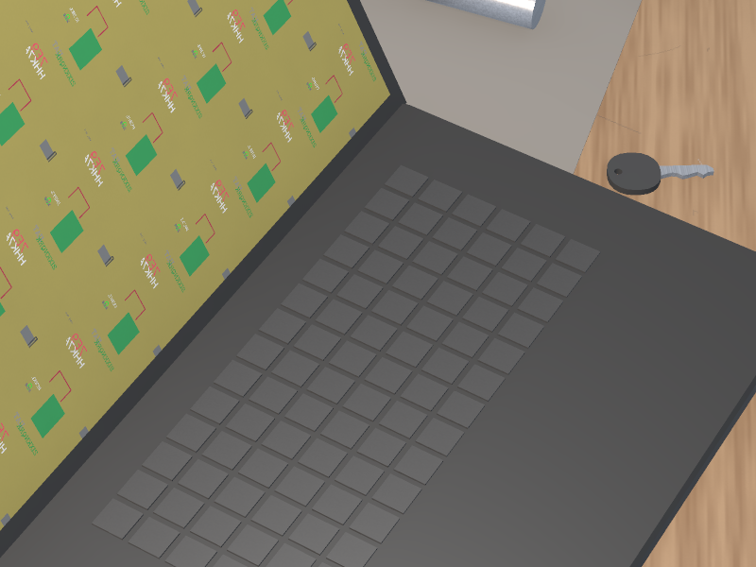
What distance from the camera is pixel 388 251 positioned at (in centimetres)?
117.7

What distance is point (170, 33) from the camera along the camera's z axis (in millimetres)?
1120

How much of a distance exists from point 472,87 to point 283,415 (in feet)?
0.828

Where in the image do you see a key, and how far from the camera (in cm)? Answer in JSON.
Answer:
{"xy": [646, 173], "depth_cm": 123.3}

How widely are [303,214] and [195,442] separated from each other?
0.499 feet

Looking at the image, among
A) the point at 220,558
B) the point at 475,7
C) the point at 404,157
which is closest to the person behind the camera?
the point at 220,558

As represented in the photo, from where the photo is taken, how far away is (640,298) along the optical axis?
116.2 cm

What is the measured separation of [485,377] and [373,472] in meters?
0.076

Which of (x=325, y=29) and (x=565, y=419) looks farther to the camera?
(x=325, y=29)

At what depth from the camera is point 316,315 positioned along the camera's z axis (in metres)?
1.148

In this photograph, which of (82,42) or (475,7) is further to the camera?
(475,7)

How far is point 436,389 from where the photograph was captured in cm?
111.7

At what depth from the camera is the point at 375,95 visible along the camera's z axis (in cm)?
123.2

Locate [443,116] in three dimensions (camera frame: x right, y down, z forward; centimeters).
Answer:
(3.4, -8.5, 126.2)

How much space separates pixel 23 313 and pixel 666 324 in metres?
0.303

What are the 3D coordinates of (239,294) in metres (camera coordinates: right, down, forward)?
(-0.065, 0.005, 1.156)

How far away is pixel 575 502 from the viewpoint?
3.532 feet

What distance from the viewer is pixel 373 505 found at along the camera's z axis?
1.072 metres
